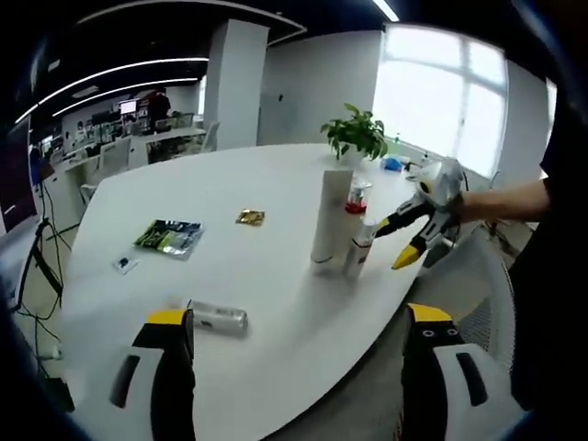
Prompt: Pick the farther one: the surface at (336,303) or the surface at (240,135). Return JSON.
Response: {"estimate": "surface at (240,135)"}

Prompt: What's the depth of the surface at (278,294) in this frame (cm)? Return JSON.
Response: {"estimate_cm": 30}

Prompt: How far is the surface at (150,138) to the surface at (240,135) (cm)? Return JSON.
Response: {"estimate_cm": 145}

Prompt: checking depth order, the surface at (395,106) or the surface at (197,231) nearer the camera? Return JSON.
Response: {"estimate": "surface at (197,231)"}

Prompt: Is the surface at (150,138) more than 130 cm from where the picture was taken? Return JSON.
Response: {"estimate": true}

